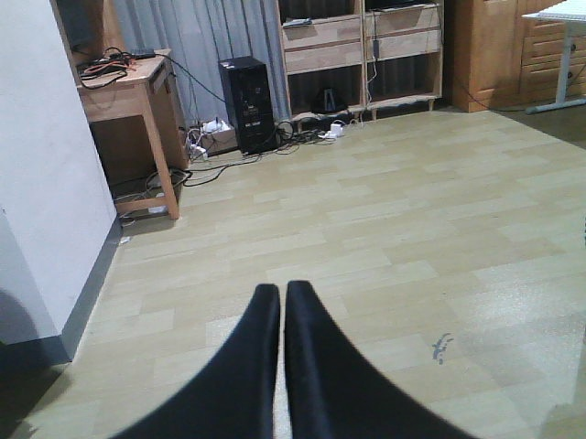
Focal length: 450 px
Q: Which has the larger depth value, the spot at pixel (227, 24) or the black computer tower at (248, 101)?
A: the spot at pixel (227, 24)
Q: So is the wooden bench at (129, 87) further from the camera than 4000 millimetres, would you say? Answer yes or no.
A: no
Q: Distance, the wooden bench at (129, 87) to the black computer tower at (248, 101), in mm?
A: 1028 millimetres
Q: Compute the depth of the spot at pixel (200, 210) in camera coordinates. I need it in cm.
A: 240 centimetres
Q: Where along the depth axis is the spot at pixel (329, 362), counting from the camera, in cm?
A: 8 centimetres
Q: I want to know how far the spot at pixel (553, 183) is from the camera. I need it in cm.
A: 216 centimetres
